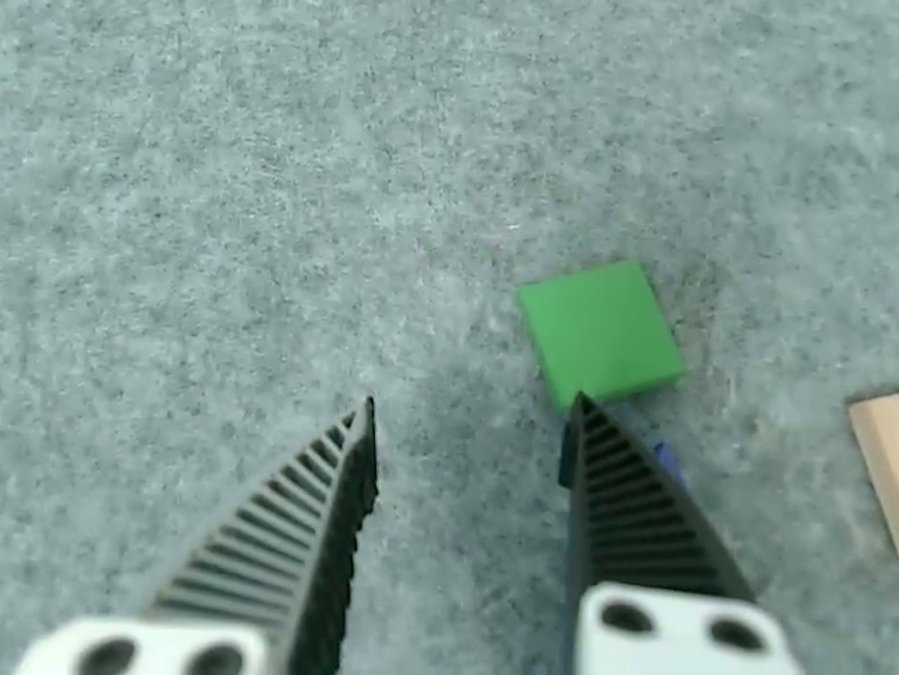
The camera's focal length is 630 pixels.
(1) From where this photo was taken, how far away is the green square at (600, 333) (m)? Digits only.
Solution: 0.165
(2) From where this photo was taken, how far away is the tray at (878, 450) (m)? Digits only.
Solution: 0.162
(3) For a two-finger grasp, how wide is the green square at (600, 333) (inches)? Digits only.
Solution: 1.4
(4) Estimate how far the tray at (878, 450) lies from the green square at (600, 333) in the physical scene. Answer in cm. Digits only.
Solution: 7.6
